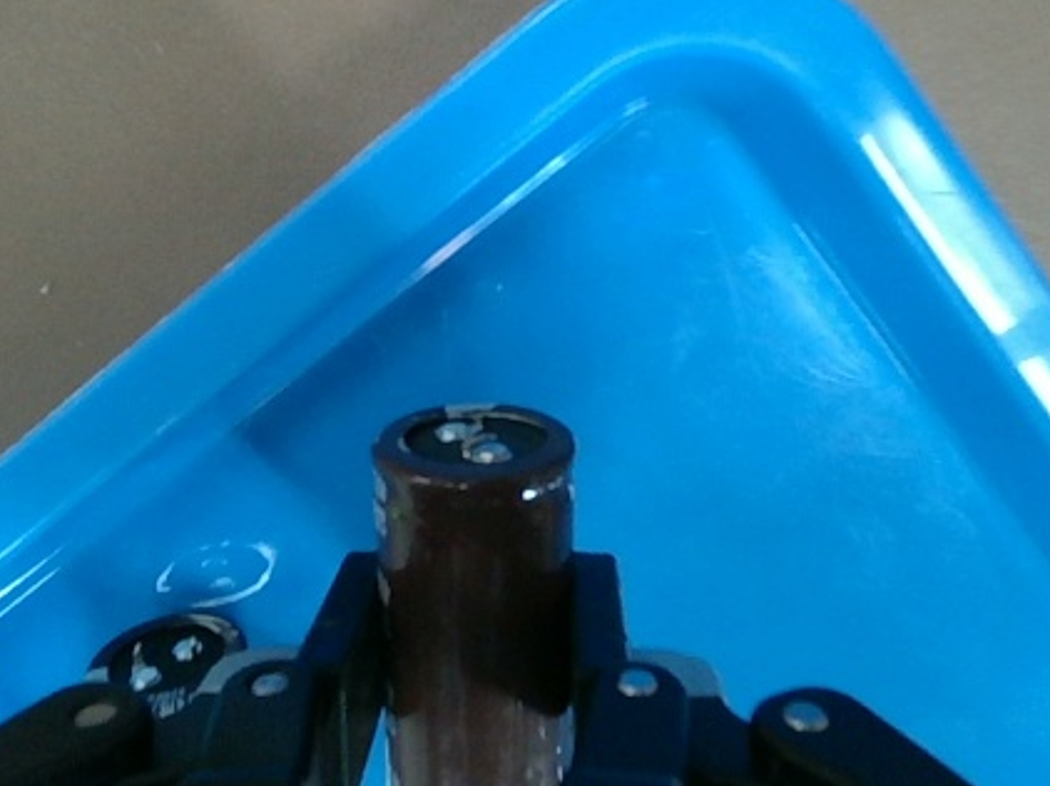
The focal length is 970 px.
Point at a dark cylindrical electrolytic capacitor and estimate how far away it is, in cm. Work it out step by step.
Location: (473, 618)
Opposite edges: (386, 630), (571, 630)
Apparent span = 571 - 386 = 185 px
Real span ≈ 2.7 cm
Depth = focal length * real span / apparent span = 970 * 2.7 / 185 = 14.2 cm
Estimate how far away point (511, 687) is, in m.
0.137
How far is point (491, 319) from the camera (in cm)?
18.0
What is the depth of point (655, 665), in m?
0.121
